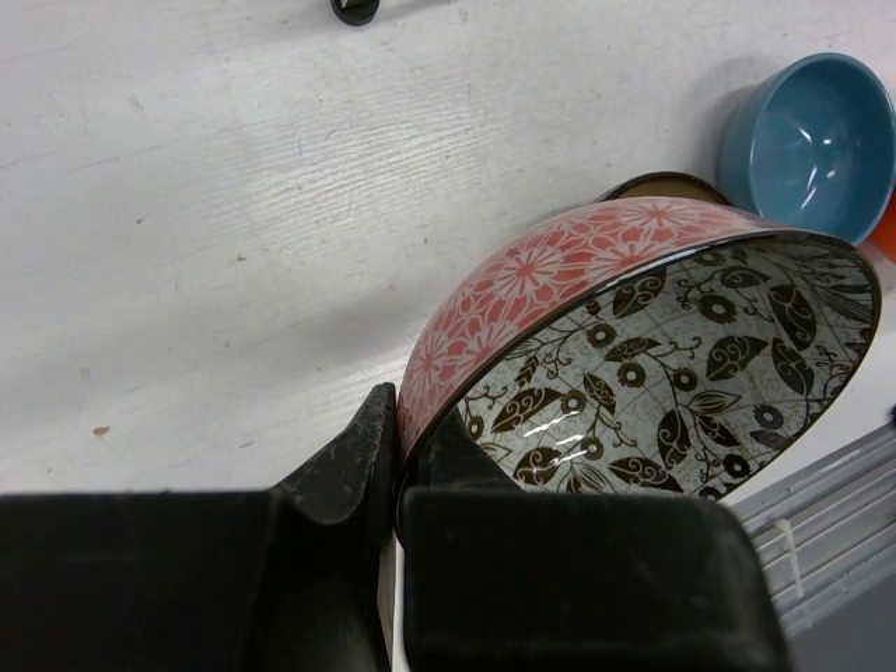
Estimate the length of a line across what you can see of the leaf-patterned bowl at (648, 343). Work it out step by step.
True size ~ 10.4 cm
Edge pixels: (421, 337), (862, 355)
Size in the image = sqrt((862 - 421)**2 + (355 - 337)**2) = 441 px
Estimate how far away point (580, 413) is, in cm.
17.8
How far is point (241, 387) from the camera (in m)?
0.277
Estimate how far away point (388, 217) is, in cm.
28.8
